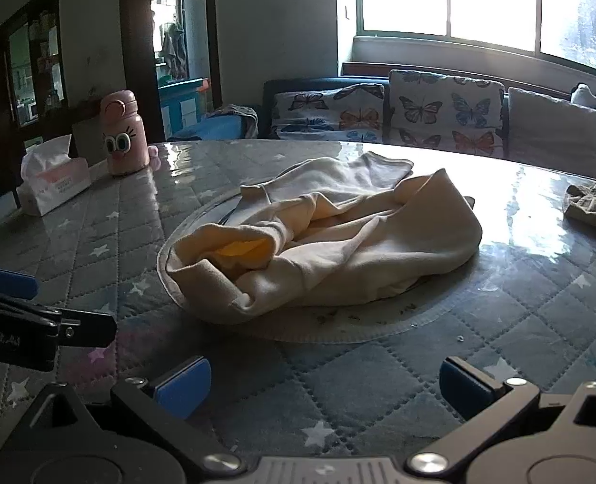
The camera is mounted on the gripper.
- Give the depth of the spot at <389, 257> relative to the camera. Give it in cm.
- 25.9 cm
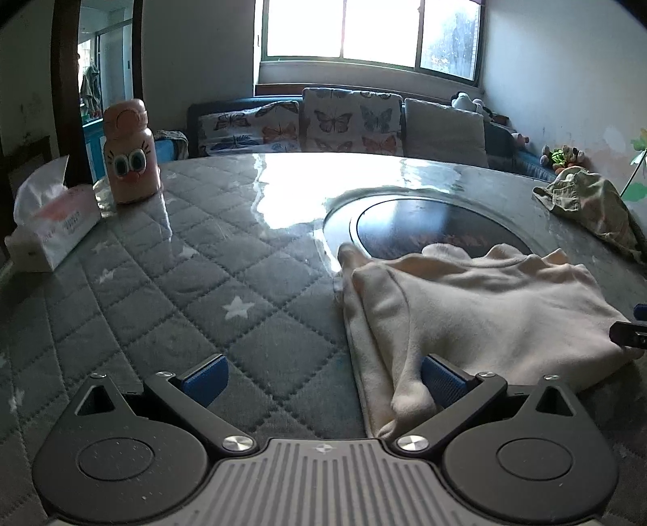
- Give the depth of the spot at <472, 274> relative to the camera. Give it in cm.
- 22.4 cm
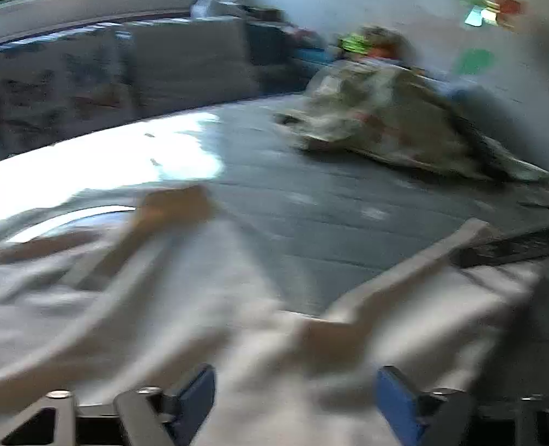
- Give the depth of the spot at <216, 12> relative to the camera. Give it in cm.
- 192.6 cm
